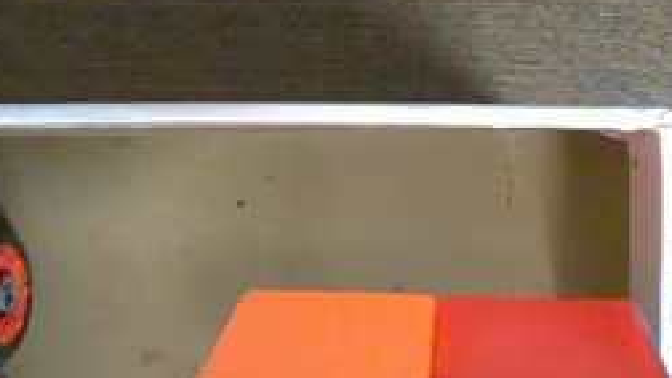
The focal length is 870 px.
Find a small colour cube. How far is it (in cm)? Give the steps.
Position in the image: (534, 350)
Edge pixels: (435, 350), (657, 353)
Size in the image = √((657 - 435)² + (353 - 350)²) = 222 px
Physical size ≈ 2.5 cm
Distance = focal length · physical size / size in the image = 870 · 2.5 / 222 = 9.8 cm
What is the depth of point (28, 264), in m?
0.206
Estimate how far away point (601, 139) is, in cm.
21.6
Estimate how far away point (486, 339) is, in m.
0.098
